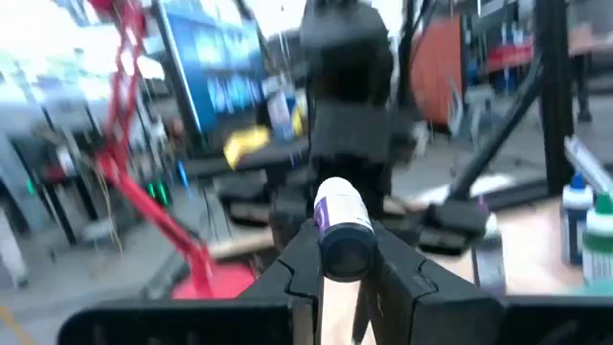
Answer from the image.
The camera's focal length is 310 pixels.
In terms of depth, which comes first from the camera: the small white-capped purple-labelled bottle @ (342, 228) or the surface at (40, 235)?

The small white-capped purple-labelled bottle @ (342, 228) is closer.

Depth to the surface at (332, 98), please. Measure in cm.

Around 23.4 cm.

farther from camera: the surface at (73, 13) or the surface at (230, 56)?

It's the surface at (73, 13).

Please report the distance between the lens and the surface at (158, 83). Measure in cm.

Around 458.9 cm.

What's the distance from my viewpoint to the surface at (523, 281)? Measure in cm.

Roughly 37.4 cm from the viewpoint.

